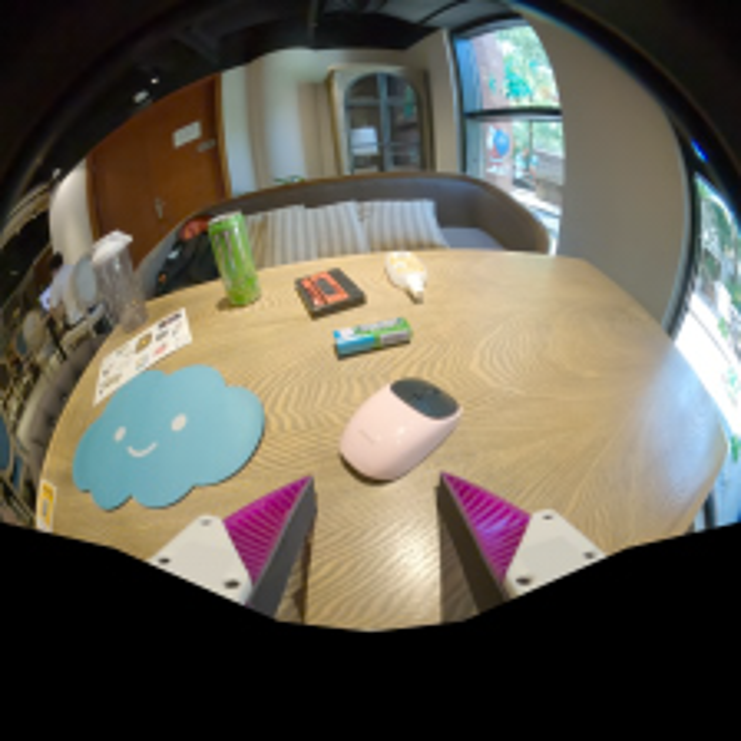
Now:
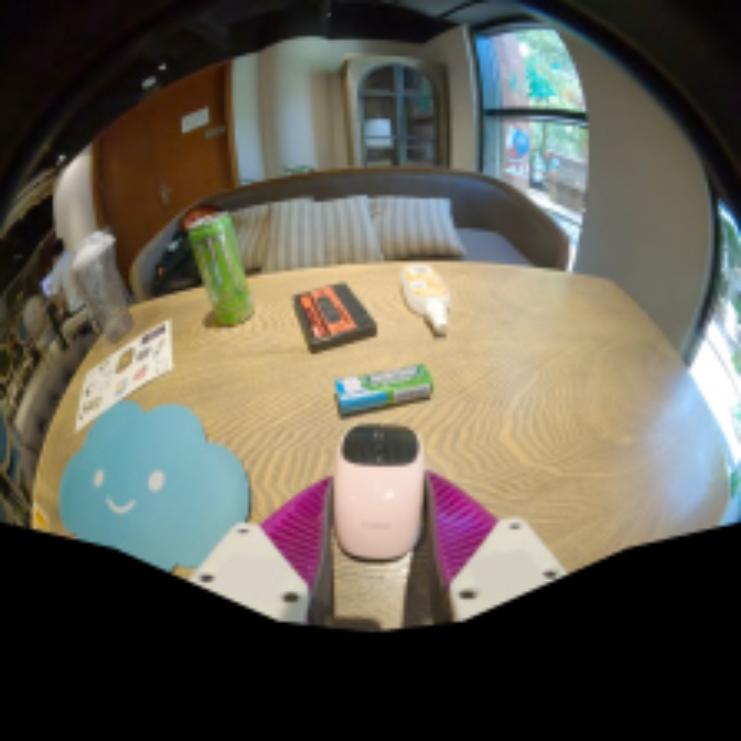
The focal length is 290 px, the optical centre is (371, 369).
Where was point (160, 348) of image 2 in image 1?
[178, 329]
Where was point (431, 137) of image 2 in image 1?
[416, 142]
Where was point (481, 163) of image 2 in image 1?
[464, 165]
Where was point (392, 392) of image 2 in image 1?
[378, 335]
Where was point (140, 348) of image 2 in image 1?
[158, 332]
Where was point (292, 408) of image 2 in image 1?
[299, 356]
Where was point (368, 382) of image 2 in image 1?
[359, 329]
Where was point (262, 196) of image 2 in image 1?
[256, 206]
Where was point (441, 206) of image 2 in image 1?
[425, 207]
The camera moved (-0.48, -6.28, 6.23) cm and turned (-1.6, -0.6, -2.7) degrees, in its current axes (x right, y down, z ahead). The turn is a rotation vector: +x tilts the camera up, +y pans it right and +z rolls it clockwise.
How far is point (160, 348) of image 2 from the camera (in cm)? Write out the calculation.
Same point in image 1: (178, 329)
Lens distortion: too large to triangulate
Depth ≈ 34.0 cm
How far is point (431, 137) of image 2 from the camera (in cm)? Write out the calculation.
Same point in image 1: (416, 142)
Lens distortion: too large to triangulate
Depth ≈ 197.7 cm
